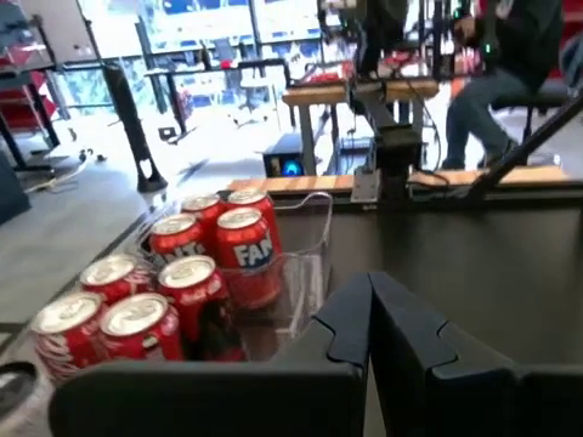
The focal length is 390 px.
Query: Measure the straight-line distance from pixel (137, 21) to pixel (369, 181). (in meters) Digits only.
Result: 4.24
Query: Given 9 m, is pixel (190, 97) nearer the camera than that?
Result: yep
Query: which of pixel (239, 21) and pixel (369, 181) does the camera see from farther away
Result: pixel (239, 21)
Query: Need depth of pixel (61, 274) from the camera. (in meters) Digits only.
Result: 2.44
Query: depth from camera for pixel (175, 92)
(in meters) Digits only.
Result: 4.32
Query: How far does pixel (247, 136) lie from the point of view of this shot, in meters? Digits only.
Result: 4.57
Query: Measure the straight-line distance from pixel (190, 97) to pixel (175, 92). (in meters) Digits only.
Result: 0.19
Query: what is distance of pixel (137, 21) to the camera
(in meters) Digits only.
Result: 4.27
